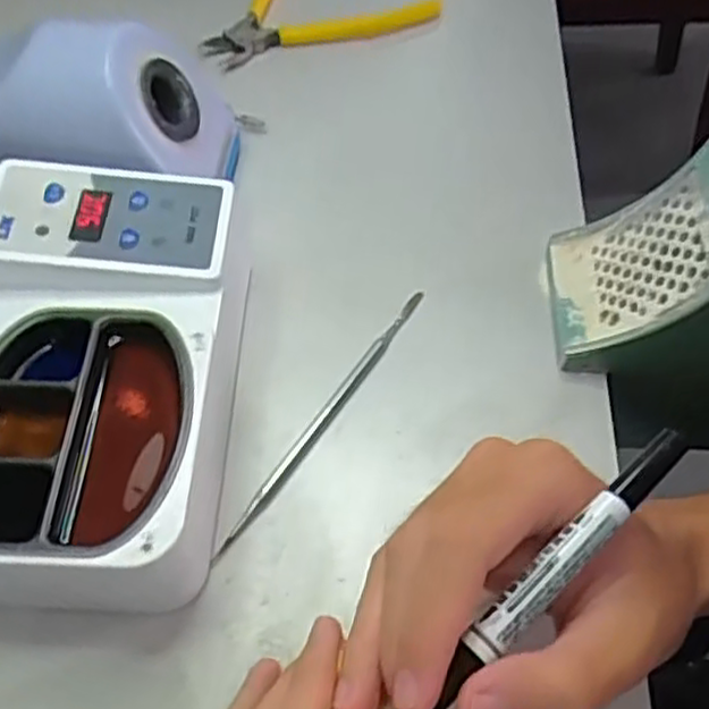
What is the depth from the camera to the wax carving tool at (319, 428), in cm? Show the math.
Edge pixels: (422, 291), (214, 562)
Real size across the view ≈ 15.8 cm
Size in pixels = √((422 − 214)² + (562 − 291)²) = 342 px
Focal length ≈ 810 px
Distance = focal length × real size ÷ size in pixels = 810 × 15.8 ÷ 342 = 37.4 cm
